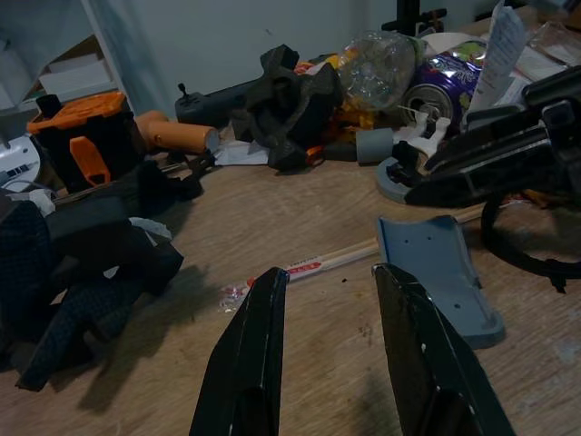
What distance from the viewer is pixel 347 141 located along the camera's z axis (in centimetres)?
35.0

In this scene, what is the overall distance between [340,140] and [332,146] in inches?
0.61

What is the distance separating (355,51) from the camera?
325 mm

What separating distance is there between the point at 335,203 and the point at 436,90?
0.141 meters

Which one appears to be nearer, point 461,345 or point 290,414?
point 461,345

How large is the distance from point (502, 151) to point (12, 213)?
0.244 meters

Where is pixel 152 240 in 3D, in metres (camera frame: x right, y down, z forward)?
(-0.085, 0.016, 0.220)

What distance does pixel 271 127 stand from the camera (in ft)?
1.115

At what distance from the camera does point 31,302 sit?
0.177 metres

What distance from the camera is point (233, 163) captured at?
1.208 ft

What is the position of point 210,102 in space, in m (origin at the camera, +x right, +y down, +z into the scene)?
(-0.100, -0.131, 0.433)

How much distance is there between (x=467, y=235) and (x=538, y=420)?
4.52 inches

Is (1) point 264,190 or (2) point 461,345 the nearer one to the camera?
(2) point 461,345

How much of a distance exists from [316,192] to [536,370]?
7.55 inches

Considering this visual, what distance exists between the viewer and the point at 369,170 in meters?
0.322

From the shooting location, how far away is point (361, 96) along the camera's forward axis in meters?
0.315

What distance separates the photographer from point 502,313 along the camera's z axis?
18.8cm

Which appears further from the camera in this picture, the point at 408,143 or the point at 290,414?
the point at 408,143

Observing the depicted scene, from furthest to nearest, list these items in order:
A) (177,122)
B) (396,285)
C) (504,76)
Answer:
(177,122)
(504,76)
(396,285)

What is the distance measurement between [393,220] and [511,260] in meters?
0.079

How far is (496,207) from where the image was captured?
246 millimetres

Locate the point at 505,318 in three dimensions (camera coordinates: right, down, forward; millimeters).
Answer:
(107, 53, 186)

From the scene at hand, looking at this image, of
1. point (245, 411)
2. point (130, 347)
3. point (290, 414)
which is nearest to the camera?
point (245, 411)
